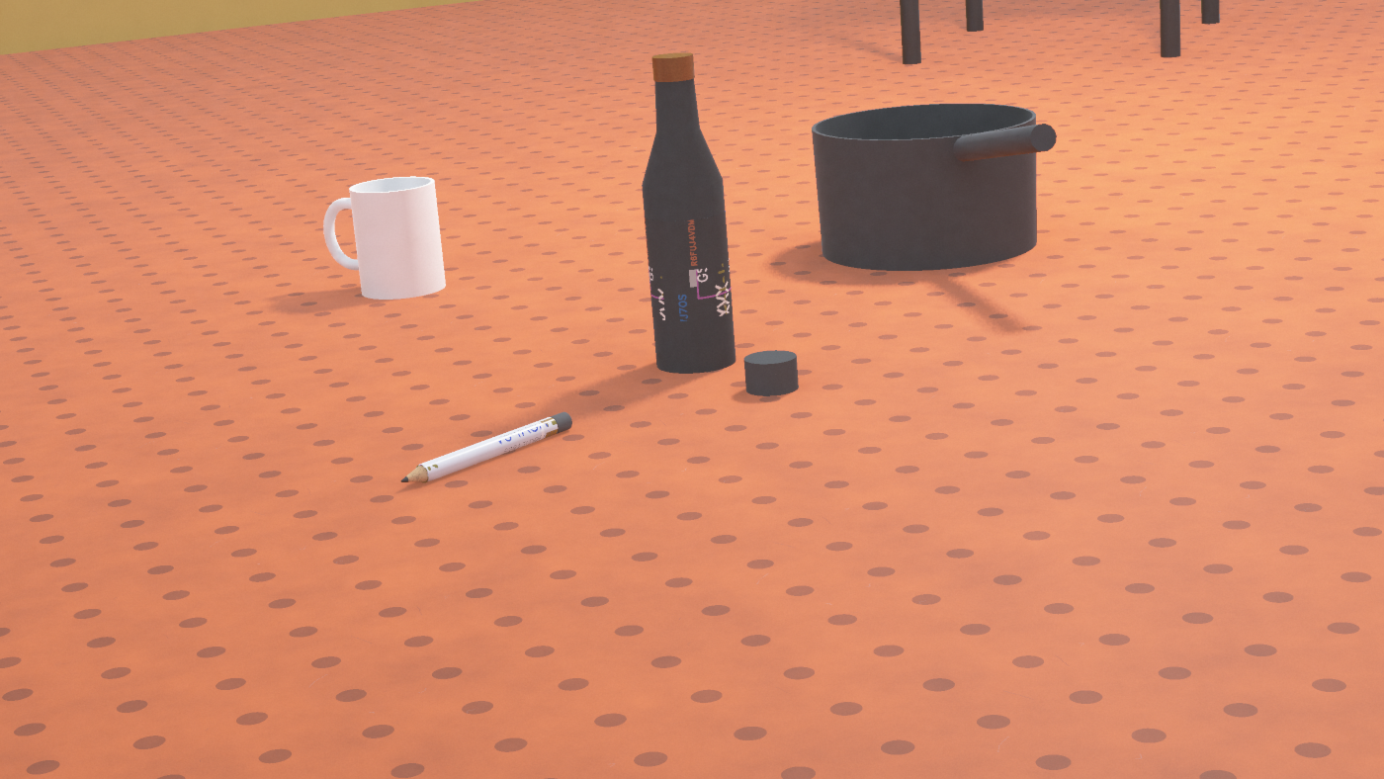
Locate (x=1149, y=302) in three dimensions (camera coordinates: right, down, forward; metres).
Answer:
(0.360, -0.068, 1.692)

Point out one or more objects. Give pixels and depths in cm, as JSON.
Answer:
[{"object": "mug", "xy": [391, 237], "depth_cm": 189.6}, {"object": "bottle", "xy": [686, 231], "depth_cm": 156.2}]

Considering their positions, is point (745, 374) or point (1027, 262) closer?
point (745, 374)

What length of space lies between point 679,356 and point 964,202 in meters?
0.378

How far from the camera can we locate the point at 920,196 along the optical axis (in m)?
1.842

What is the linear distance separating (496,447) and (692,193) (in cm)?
26.1

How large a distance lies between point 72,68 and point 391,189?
2299 millimetres

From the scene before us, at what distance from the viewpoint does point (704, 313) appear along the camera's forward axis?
5.185ft

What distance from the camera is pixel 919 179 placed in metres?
1.838

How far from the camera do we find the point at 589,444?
1.437 m

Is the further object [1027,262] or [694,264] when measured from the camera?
[1027,262]

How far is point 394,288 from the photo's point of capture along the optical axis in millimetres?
1908

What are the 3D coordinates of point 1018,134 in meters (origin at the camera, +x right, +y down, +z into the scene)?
(0.257, -0.200, 1.690)

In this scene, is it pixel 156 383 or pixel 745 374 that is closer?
pixel 745 374

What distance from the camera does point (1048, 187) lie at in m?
2.183

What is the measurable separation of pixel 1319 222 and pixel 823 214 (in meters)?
0.444

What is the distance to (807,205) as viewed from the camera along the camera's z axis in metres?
2.189

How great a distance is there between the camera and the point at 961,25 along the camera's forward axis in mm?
3620
